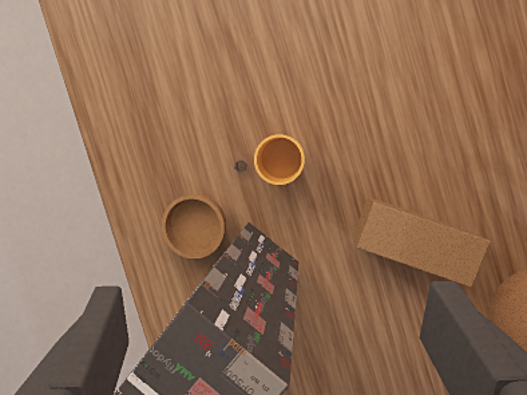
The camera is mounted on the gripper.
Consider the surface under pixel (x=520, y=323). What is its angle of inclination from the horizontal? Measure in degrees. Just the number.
88
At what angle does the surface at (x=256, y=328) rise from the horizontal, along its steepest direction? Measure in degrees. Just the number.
90
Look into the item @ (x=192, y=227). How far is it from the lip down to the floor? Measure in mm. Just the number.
13
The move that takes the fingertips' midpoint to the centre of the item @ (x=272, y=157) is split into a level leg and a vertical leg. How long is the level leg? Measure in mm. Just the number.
38
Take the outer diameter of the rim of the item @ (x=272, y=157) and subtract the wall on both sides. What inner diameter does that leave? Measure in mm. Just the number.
35
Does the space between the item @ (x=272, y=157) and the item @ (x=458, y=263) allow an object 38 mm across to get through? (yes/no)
Yes.
